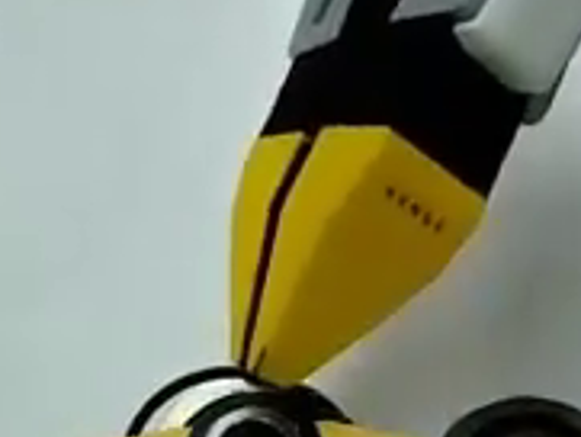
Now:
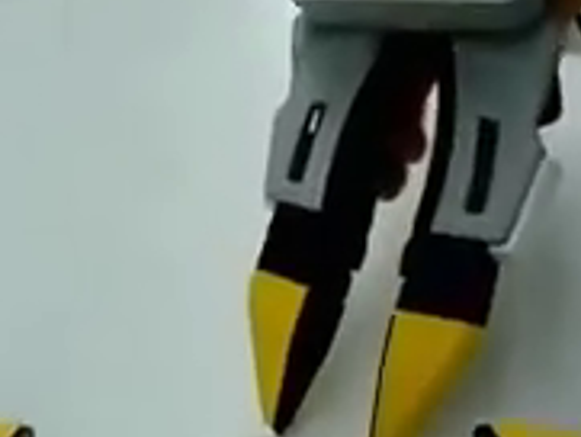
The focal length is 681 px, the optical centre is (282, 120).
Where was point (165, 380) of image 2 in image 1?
[148, 303]
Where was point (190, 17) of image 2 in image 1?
out of view
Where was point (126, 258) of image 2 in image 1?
[119, 167]
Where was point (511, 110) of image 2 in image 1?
moved
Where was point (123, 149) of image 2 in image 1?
[129, 58]
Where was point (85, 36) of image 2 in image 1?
out of view
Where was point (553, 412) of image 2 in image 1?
out of view
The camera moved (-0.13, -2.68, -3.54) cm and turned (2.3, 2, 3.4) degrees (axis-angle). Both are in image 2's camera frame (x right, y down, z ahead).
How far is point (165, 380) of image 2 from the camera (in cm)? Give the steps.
Match in image 1: (148, 303)
Lens distortion: too large to triangulate
Depth by eye ~ 21.6 cm
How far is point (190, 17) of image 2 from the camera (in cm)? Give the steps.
Match in image 1: out of view, so can't triangulate
Depth by eye ~ 50.6 cm
